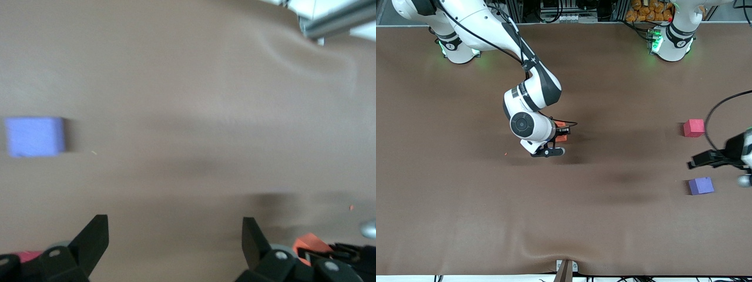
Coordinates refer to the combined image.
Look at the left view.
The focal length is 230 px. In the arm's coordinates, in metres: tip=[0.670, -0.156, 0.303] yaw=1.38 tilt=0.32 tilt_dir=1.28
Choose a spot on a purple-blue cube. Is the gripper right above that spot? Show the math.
Purple-blue cube: at (34, 136)
Going straight down, the gripper lands at: (136, 158)
Gap right in the picture ≈ -0.155 m
Gap up in the picture ≈ 0.057 m
Picture right, in the arm's axes = (cos(yaw), sin(yaw)) = (cos(1.38), sin(1.38)) = (0.190, 0.982)
Picture up, in the arm's axes = (-sin(yaw), cos(yaw)) = (-0.982, 0.190)
Move = gap right · picture right + gap up · picture up = -0.155 · (0.190, 0.982) + 0.057 · (-0.982, 0.190) = (-0.085, -0.141) m
Goal = tip + move = (0.670, -0.156) + (-0.085, -0.141) = (0.585, -0.297) m
Distance to move = √((-0.085)² + (-0.141)²) = 0.165 m
Lined up (within 0.02 m)? 0.165 ≥ 0.02, so no
